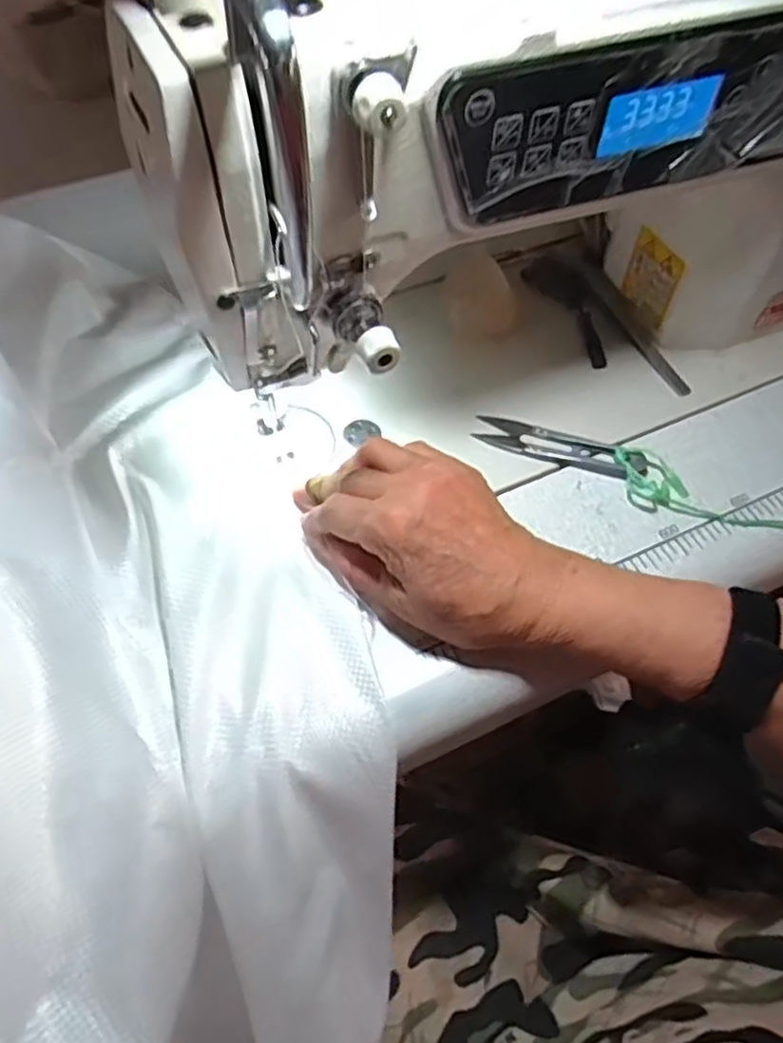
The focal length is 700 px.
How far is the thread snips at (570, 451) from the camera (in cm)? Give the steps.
Opposite edges: (477, 418), (647, 464)
Actual size across the line of sight ≈ 10.4 cm
Apparent size = √((647 − 477)² + (464 − 418)²) = 176 px
Depth = focal length × actual size / apparent size = 700 × 10.4 / 176 = 41.4 cm
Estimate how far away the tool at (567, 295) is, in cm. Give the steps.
Opposite edges: (527, 264), (607, 365)
Actual size across the line of sight ≈ 8.7 cm
Apparent size = √((607 − 527)² + (365 − 264)²) = 129 px
Depth = focal length × actual size / apparent size = 700 × 8.7 / 129 = 47.2 cm
